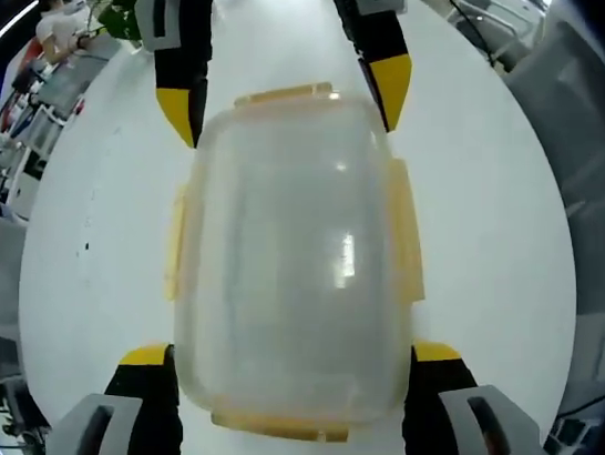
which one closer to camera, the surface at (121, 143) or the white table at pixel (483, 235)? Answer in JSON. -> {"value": "white table at pixel (483, 235)"}
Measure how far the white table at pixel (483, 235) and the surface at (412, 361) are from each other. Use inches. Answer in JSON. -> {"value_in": 4.9}
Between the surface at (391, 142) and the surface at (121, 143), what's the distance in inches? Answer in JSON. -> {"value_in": 14.6}
